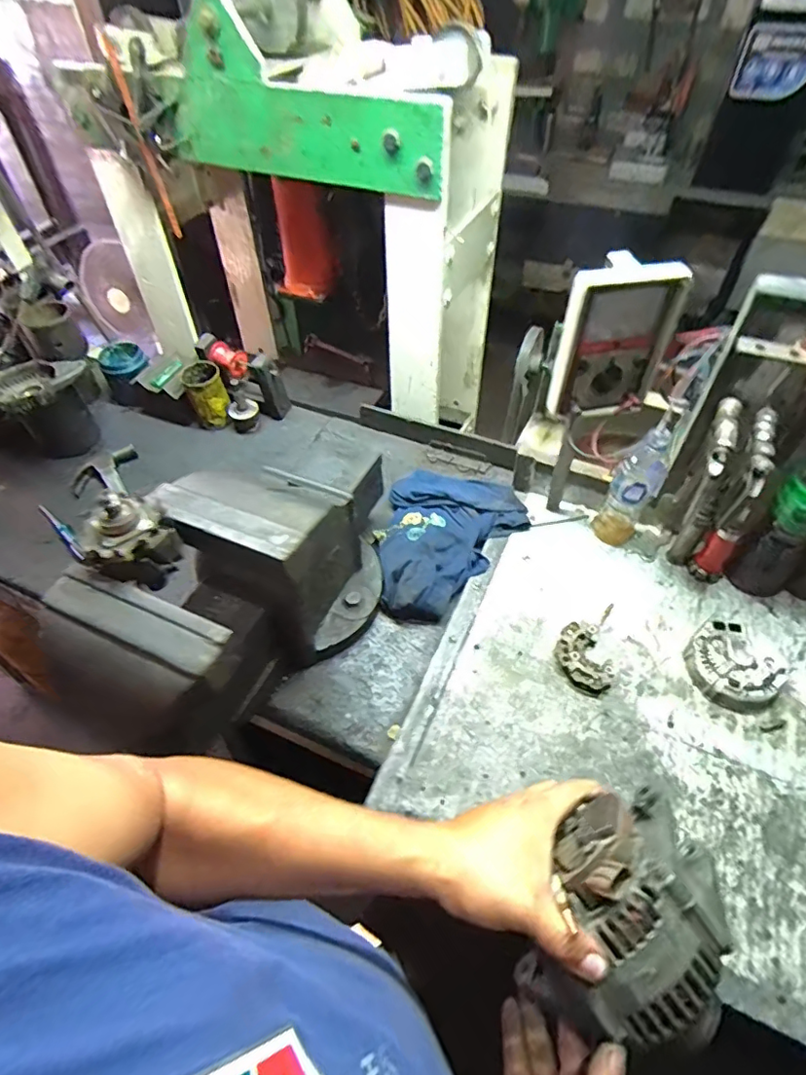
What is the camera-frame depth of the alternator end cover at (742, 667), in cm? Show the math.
Edge pixels: (693, 635), (772, 703)
Physical span parallel to the image plane ≈ 13.8 cm
Span in pixels = √((772 - 693)² + (703 - 635)²) = 104 px
Focal length ≈ 550 px
Depth = focal length · physical span / span in pixels = 550 · 13.8 / 104 = 73.0 cm
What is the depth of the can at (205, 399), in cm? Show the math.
Edge pixels: (195, 362), (220, 429)
Physical span parallel to the image plane ≈ 14.1 cm
Span in pixels = √((220 - 195)² + (429 - 362)²) = 72 px
Depth = focal length · physical span / span in pixels = 550 · 14.1 / 72 = 107.7 cm
